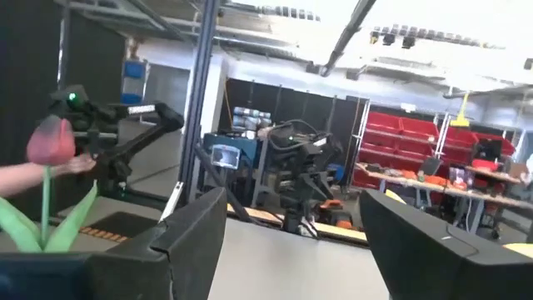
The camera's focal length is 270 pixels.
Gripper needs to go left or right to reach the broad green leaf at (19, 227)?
left

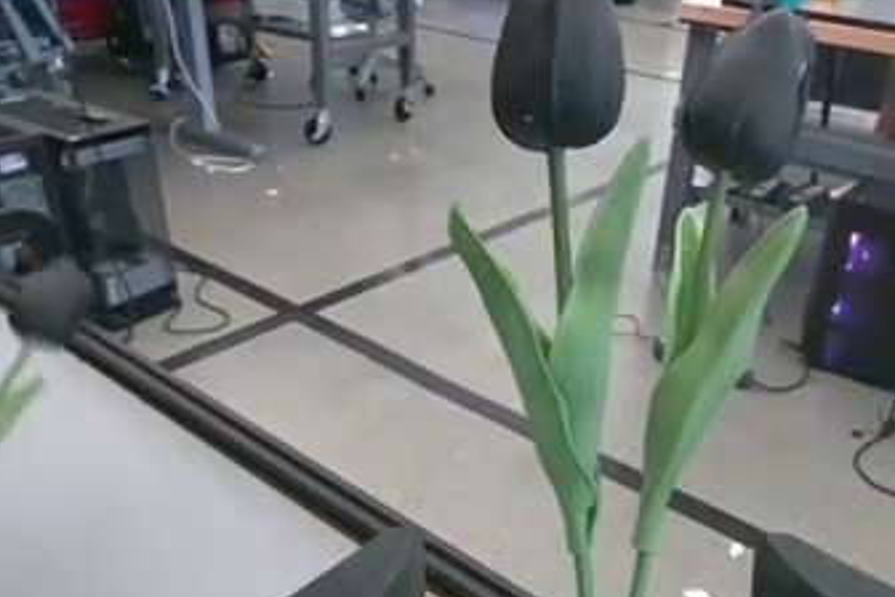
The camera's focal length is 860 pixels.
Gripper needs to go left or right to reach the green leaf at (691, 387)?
right

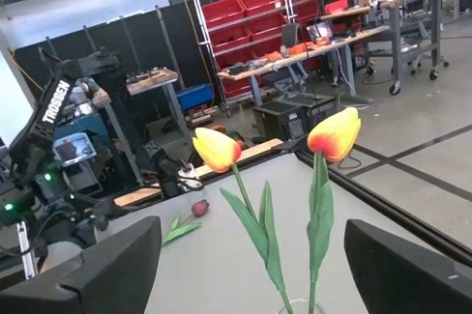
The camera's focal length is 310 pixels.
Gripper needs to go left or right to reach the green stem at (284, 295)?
right

